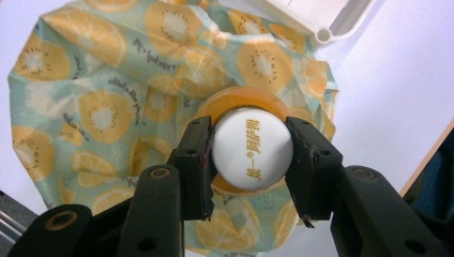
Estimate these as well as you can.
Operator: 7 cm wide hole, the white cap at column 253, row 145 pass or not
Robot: Yes
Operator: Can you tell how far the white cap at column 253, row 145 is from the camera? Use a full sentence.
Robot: The white cap at column 253, row 145 sits 9.3 cm from the camera.
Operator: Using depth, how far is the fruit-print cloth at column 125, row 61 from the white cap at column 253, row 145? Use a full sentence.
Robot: Going straight from the fruit-print cloth at column 125, row 61 to the white cap at column 253, row 145 covers 13.4 cm.
